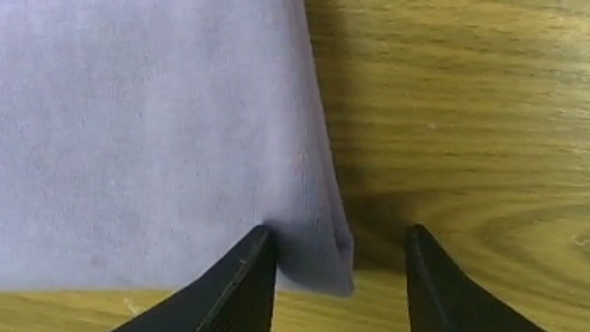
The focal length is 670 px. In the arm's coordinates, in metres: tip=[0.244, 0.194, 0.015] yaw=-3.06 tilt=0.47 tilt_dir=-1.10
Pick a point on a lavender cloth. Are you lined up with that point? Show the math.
Lavender cloth: at (66, 90)
Going straight down, the gripper lands at: (336, 242)
Error right in the picture ≈ -0.060 m
Error up in the picture ≈ 0.033 m
Picture right, in the arm's axes = (cos(yaw), sin(yaw)) = (cos(-3.06), sin(-3.06)) = (-0.997, -0.082)
Picture up, in the arm's axes = (-sin(yaw), cos(yaw)) = (0.082, -0.997)
Move = error right × picture right + error up × picture up = -0.060 × (-0.997, -0.082) + 0.033 × (0.082, -0.997) = (0.063, -0.028) m
New position = tip + move = (0.244, 0.194) + (0.063, -0.028) = (0.307, 0.166) m
Distance to move = √(0.063² + (-0.028)²) = 0.069 m
Lined up (within 0.02 m)? 0.069 ≥ 0.02, so no
